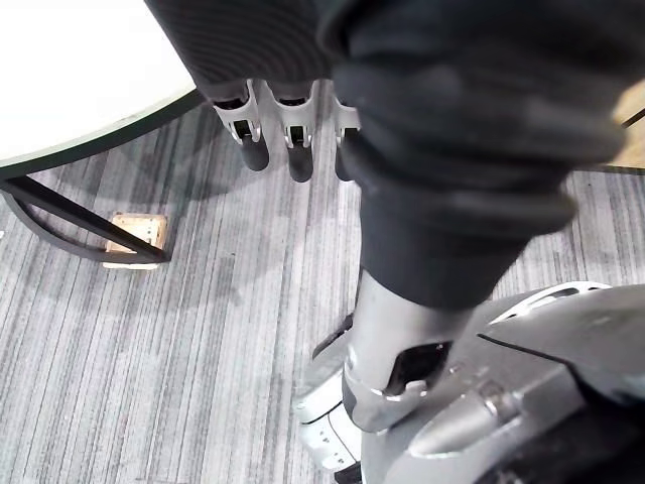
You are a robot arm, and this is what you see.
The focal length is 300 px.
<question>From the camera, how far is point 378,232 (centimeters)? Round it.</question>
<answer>7 centimeters</answer>
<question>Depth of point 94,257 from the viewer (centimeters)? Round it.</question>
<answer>60 centimeters</answer>
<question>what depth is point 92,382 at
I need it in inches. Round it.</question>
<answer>22 inches</answer>
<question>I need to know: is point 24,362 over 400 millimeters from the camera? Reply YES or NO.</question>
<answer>YES</answer>
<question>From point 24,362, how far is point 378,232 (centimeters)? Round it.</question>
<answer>80 centimeters</answer>
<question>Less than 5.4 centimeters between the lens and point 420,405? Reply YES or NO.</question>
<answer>NO</answer>
